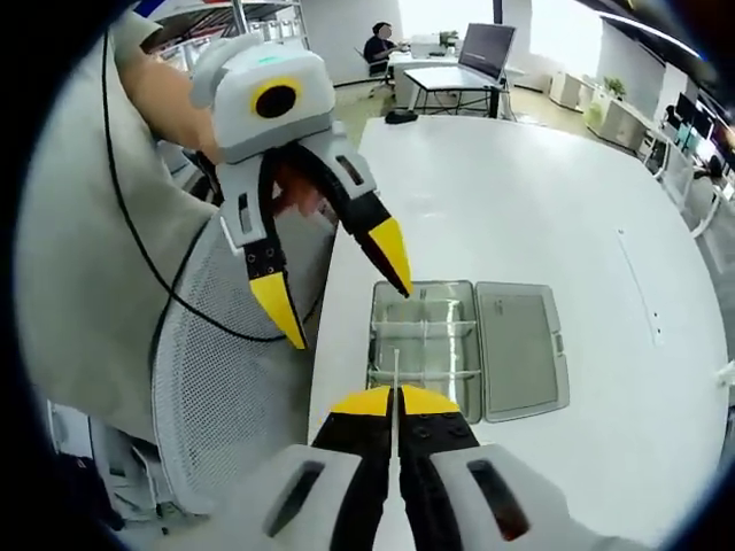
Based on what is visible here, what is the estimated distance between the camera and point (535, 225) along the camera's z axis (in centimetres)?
36.3

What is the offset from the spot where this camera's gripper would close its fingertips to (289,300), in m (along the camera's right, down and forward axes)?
(-0.065, -0.044, 0.001)

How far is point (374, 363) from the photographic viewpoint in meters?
0.246

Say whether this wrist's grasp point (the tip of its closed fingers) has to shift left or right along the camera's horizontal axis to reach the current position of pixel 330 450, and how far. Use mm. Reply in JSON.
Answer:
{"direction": "left", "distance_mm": 28}

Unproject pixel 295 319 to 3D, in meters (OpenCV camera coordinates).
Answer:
(-0.050, 0.022, 0.128)

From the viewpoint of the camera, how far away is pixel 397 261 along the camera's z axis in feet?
0.486

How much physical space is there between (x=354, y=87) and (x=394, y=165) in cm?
421.6

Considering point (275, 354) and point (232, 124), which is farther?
point (275, 354)

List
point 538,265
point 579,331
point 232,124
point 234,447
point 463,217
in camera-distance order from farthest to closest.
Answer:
1. point 463,217
2. point 538,265
3. point 579,331
4. point 234,447
5. point 232,124

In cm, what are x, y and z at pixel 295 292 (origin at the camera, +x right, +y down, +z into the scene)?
(-13.0, 1.7, 33.2)

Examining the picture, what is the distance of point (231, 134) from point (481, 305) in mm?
290

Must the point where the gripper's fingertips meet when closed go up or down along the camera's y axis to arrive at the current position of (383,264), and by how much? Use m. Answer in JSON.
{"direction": "up", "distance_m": 0.065}

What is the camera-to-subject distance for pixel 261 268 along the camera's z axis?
0.404 feet

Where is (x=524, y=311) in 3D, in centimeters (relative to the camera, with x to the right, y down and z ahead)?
(17.4, 4.0, 27.0)

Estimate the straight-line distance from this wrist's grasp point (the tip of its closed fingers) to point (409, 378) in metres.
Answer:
0.152

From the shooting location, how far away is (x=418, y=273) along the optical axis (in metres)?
0.339

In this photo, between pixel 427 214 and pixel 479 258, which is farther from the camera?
pixel 427 214

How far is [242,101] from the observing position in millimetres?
80

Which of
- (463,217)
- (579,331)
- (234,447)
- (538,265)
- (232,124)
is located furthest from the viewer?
(463,217)

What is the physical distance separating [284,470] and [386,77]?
4386mm

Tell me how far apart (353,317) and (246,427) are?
0.204m

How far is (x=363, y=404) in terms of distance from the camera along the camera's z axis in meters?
0.089

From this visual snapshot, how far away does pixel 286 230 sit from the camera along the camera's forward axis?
33.0 centimetres

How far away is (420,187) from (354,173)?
319 mm

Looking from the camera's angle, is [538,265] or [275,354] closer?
[275,354]

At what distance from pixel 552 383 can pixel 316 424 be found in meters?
0.289

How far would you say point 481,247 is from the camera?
0.350 metres
